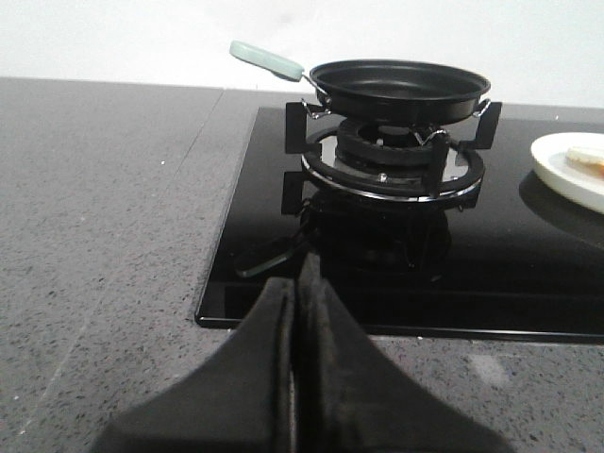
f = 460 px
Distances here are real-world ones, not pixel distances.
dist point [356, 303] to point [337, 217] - 10.4 centimetres
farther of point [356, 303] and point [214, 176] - point [214, 176]
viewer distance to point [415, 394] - 7.1 centimetres
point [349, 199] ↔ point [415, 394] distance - 33.0 centimetres
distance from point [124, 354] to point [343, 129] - 28.7 centimetres
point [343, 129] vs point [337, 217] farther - point [343, 129]
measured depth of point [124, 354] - 24.0 centimetres
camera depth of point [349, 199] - 39.8 centimetres
